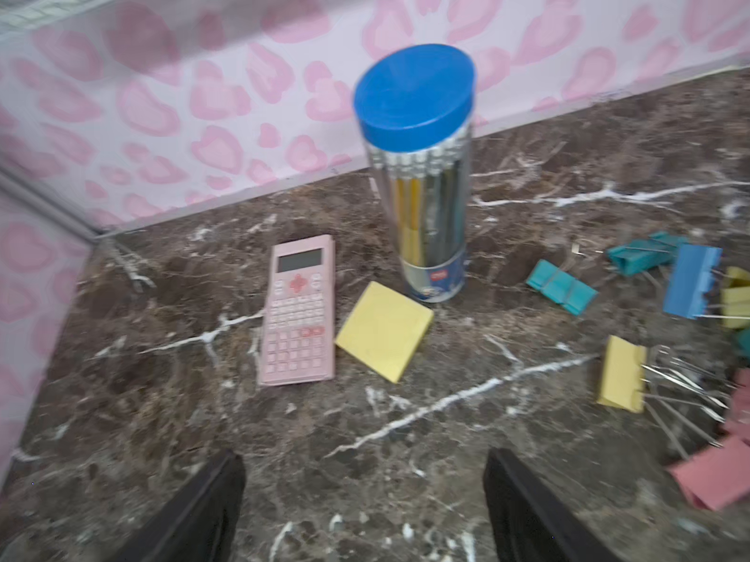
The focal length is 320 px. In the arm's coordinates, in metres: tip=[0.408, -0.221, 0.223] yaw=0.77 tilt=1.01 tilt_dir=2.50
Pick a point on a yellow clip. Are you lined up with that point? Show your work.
Yellow clip: pixel (622, 375)
Going straight down, the gripper lands at: (422, 474)
Error right in the picture ≈ 0.164 m
Error up in the picture ≈ 0.063 m
Picture right, in the arm's axes = (cos(yaw), sin(yaw)) = (cos(0.77), sin(0.77)) = (0.718, 0.696)
Picture up, in the arm's axes = (-sin(yaw), cos(yaw)) = (-0.696, 0.718)
Move = error right × picture right + error up × picture up = 0.164 × (0.718, 0.696) + 0.063 × (-0.696, 0.718) = (0.074, 0.159) m
New position = tip + move = (0.408, -0.221) + (0.074, 0.159) = (0.482, -0.062) m
Distance to move = √(0.074² + 0.159²) = 0.175 m
Lined up (within 0.02 m)? 0.175 ≥ 0.02, so no
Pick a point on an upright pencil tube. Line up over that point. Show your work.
Upright pencil tube: pixel (421, 197)
Going straight down, the gripper lands at: (422, 474)
Error right in the picture ≈ 0.026 m
Error up in the picture ≈ 0.142 m
Picture right, in the arm's axes = (cos(yaw), sin(yaw)) = (cos(0.77), sin(0.77)) = (0.718, 0.696)
Picture up, in the arm's axes = (-sin(yaw), cos(yaw)) = (-0.696, 0.718)
Move = error right × picture right + error up × picture up = 0.026 × (0.718, 0.696) + 0.142 × (-0.696, 0.718) = (-0.080, 0.120) m
New position = tip + move = (0.408, -0.221) + (-0.080, 0.120) = (0.328, -0.101) m
Distance to move = √((-0.080)² + 0.120²) = 0.144 m
Lined up before moving (within 0.02 m)? 0.144 ≥ 0.02, so no
